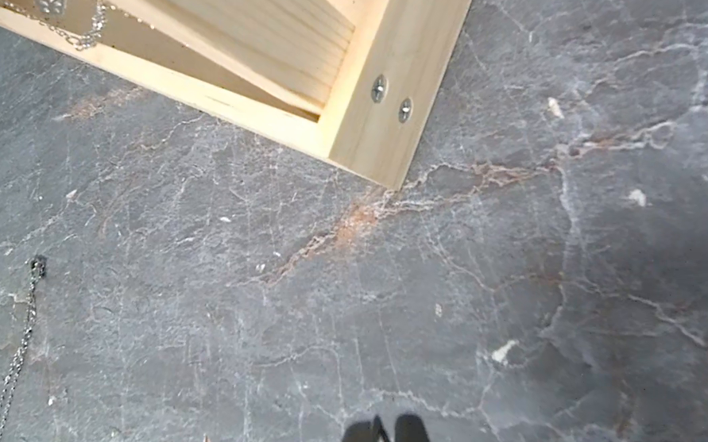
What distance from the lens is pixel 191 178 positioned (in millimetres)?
209

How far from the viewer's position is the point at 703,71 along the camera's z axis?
0.120 metres

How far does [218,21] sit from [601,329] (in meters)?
0.106

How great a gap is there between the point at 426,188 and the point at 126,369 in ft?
0.428

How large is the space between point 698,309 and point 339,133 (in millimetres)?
88

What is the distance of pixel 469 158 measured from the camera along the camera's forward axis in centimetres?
14.9

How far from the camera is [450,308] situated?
0.475 feet

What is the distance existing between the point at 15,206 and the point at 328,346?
0.642 feet

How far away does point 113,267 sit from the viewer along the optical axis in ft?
0.732

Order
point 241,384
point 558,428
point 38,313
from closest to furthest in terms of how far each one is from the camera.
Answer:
1. point 558,428
2. point 241,384
3. point 38,313

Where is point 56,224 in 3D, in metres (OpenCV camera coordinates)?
(-0.133, 0.000, 0.250)

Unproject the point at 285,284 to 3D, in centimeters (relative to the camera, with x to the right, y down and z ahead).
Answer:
(-2.1, 1.8, 17.5)

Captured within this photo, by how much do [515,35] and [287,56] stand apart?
7.0cm

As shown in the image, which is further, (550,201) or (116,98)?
(116,98)

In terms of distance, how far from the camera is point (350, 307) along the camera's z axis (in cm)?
16.1

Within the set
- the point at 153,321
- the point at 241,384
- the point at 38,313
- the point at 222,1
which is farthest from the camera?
the point at 38,313

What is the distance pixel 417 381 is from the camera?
0.480 feet

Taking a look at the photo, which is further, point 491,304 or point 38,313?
point 38,313

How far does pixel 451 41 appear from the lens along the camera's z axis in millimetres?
156

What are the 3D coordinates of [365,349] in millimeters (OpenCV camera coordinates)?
(4, 33, 157)

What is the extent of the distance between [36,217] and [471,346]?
0.217m

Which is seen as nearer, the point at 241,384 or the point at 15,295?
the point at 241,384

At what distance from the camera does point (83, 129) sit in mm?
254
